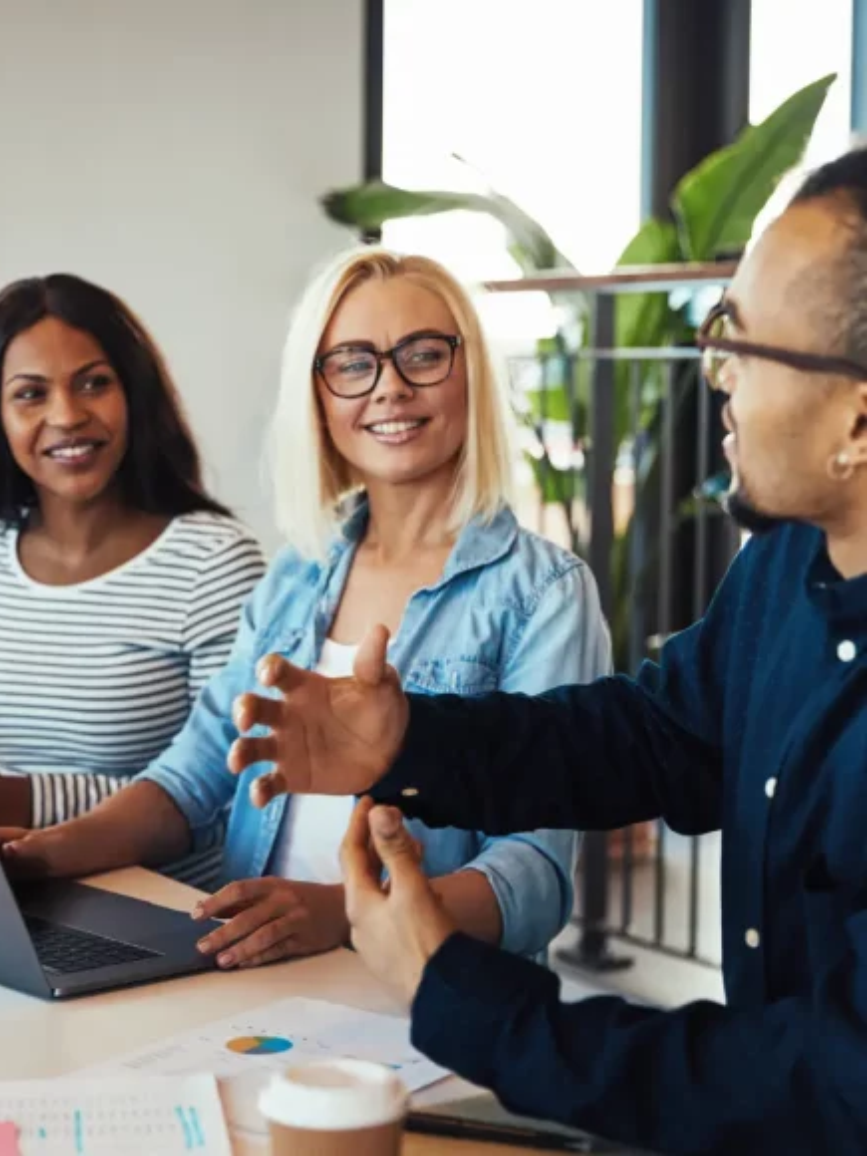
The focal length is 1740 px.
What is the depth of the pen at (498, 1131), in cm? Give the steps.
Opposite edges: (404, 1120), (592, 1144)
Real span parallel to the image plane ≈ 12.7 cm
Apparent span = √((592 − 404)² + (1144 − 1120)²) = 190 px
Distance = focal length × real span / apparent span = 1740 × 12.7 / 190 = 116.3 cm
